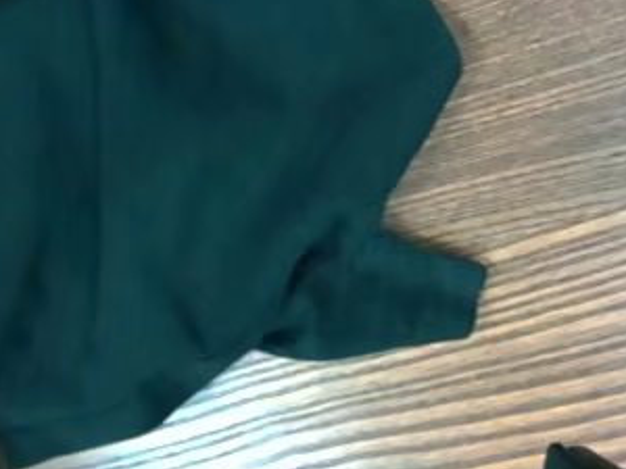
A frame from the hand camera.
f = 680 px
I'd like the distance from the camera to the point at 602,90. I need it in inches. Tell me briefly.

Estimated at 8 inches.

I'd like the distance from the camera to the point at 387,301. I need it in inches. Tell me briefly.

Estimated at 9 inches.

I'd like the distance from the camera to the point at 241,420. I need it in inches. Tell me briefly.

Estimated at 10 inches.

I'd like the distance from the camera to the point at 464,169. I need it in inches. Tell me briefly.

Estimated at 9 inches.

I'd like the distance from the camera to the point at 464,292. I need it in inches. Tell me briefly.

Estimated at 9 inches.

